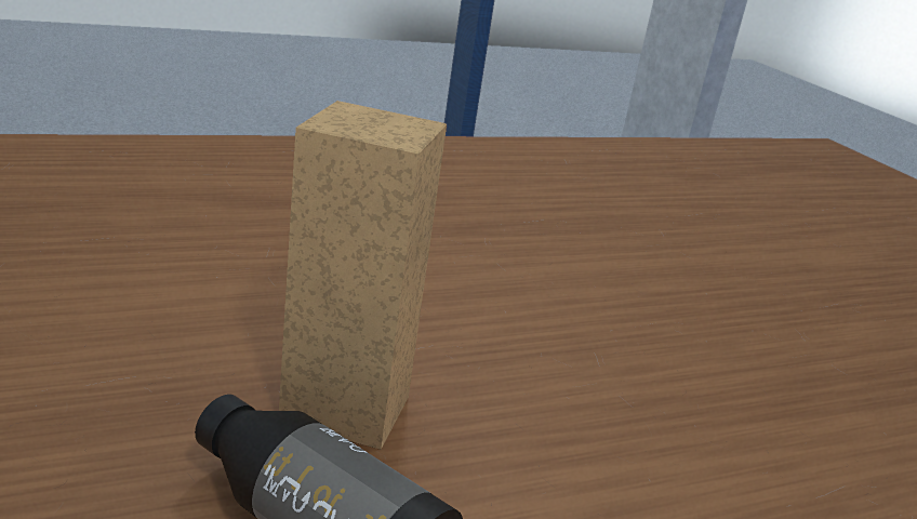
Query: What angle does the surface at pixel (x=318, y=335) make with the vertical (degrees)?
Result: 0
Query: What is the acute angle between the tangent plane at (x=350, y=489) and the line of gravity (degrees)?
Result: 67
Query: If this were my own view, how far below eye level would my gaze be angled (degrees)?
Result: 26
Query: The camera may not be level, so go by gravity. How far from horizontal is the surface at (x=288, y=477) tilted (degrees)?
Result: 47
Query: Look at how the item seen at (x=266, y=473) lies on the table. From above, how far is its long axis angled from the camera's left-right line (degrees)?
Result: 37
